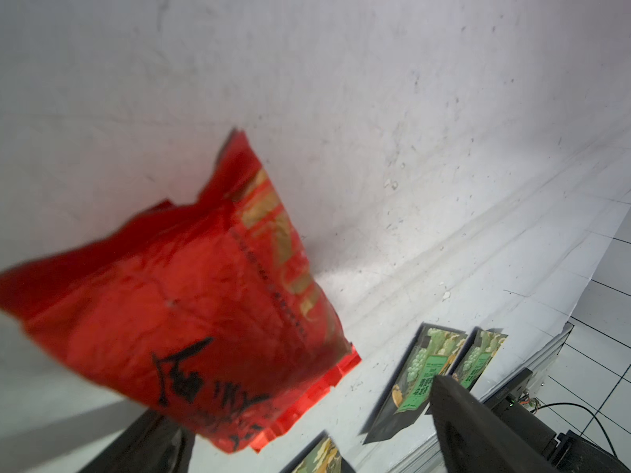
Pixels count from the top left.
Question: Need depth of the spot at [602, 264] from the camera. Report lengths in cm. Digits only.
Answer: 48.1

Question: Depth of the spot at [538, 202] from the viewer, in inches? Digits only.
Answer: 7.9

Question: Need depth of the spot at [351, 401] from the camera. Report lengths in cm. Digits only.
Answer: 16.6

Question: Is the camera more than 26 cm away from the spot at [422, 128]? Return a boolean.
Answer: false

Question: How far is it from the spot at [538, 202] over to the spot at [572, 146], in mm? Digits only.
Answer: 42

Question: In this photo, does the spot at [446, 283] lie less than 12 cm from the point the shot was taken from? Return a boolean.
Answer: false

